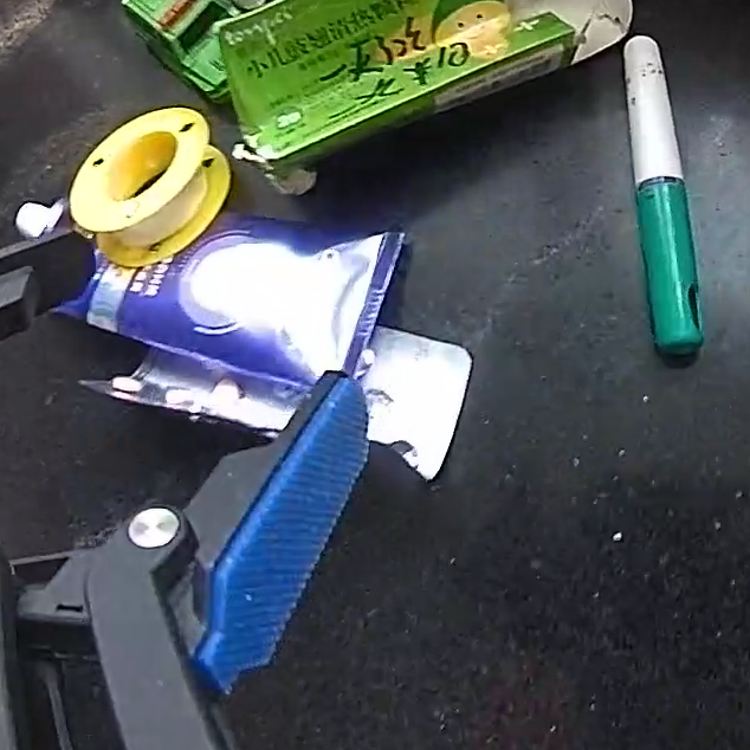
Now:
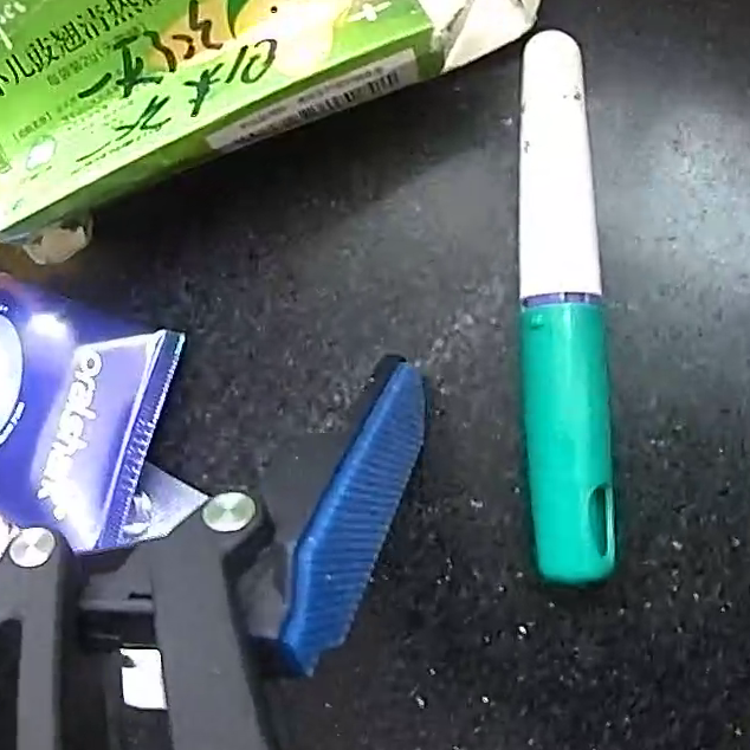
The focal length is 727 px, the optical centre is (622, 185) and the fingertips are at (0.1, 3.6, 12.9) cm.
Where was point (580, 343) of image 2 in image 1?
[674, 203]
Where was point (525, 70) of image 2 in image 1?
[626, 59]
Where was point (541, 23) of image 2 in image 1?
[633, 32]
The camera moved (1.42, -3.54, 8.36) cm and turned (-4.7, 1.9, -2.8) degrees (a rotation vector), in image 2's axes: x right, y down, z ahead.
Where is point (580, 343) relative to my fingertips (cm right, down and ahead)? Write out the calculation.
Same point in image 1: (674, 203)
Lens distortion: small
Corrected for the turn = (674, 203) rotated by (4.7, -1.9, 2.8) degrees = (650, 145)
Disparity in y = 145 - 343 = -198 px
Pixels from centre = 145 - 185 = -40 px
Depth = (focal length · move down - pixels from centre · move ahead) / disparity = (727 · (-3.54) - (-40) · 8.36) / (-198) = (-2573.58 - (-334.4)) / (-198) = -2239.18 / (-198) = 11.3 cm
Right of the camera = (x - centre x) · depth / focal length = (580 - 622) · 11.3 / 727 = -0.7 cm
Down from the camera = (y - centre y) · depth / focal length = (343 - 185) · 11.3 / 727 = 2.5 cm
From the fingertips = (right, down, depth) - fingertips = (-0.7, 2.5, 11.3) - (0.1, 3.6, 12.9) = (-0.8, -1.1, -1.6) cm
If I closed now, would that point be between the fingertips? maybe
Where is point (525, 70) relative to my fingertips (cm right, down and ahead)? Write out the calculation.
Same point in image 1: (626, 59)
Lens distortion: small
Corrected for the turn = (626, 59) rotated by (4.7, -1.9, 2.8) degrees = (609, -4)
Disparity in x = 609 - 525 = 84 px
Pixels from centre = 609 - 622 = -13 px
Depth = (focal length · move right - pixels from centre · move ahead) / disparity = (727 · 1.42 - (-13) · 8.36) / 84 = (1032.34 - (-108.68)) / 84 = 1141.02 / 84 = 13.6 cm
Right of the camera = (x - centre x) · depth / focal length = (525 - 622) · 13.6 / 727 = -1.8 cm
Down from the camera = (y - centre y) · depth / focal length = (70 - 185) · 13.6 / 727 = -2.2 cm
From the fingertips = (right, down, depth) - fingertips = (-1.8, -2.2, 13.6) - (0.1, 3.6, 12.9) = (-1.9, -5.8, 0.7) cm
If I closed now, would that point be between the fingertips? no
